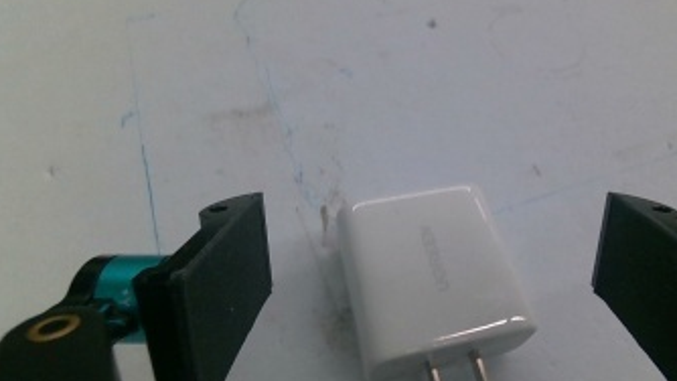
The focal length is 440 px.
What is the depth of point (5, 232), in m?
0.150
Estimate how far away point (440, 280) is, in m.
0.123
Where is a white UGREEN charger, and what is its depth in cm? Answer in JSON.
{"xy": [438, 309], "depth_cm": 11.8}
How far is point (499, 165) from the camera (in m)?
0.179
